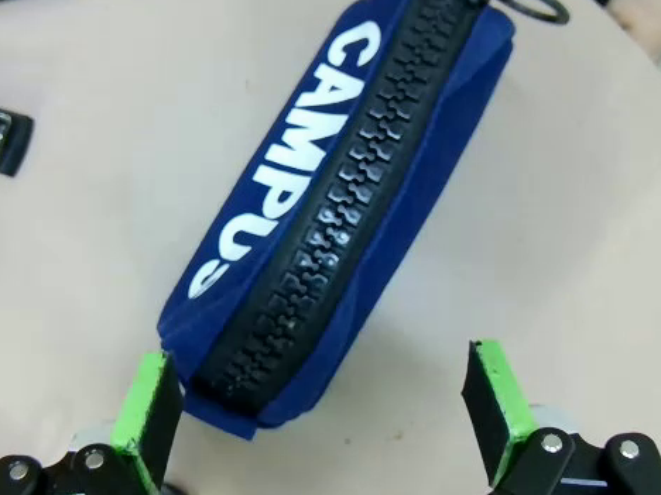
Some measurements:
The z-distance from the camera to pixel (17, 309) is 22.2 cm.
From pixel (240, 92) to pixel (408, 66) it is 10.7 cm.
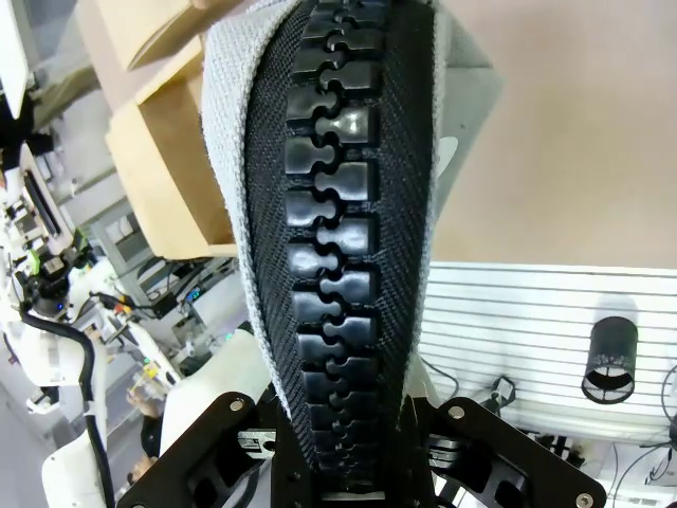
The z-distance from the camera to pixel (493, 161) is 31.1 cm.
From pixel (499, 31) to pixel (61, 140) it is 439.6 cm.
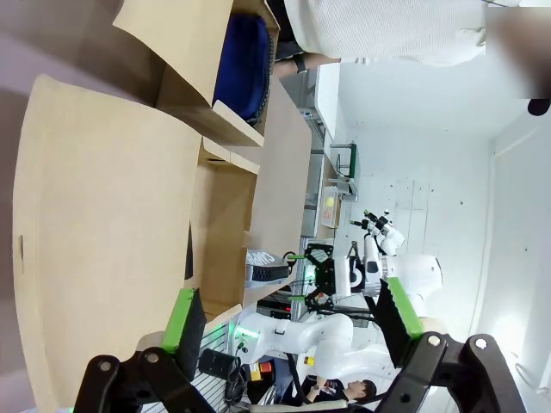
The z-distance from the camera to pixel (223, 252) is 52.2 cm.
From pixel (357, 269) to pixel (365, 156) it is 306.5 cm.
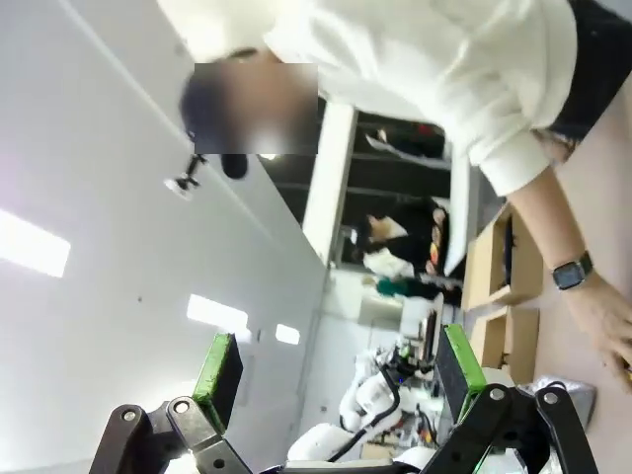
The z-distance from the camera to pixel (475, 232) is 193.5 cm.
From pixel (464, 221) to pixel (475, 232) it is 10.1 cm.
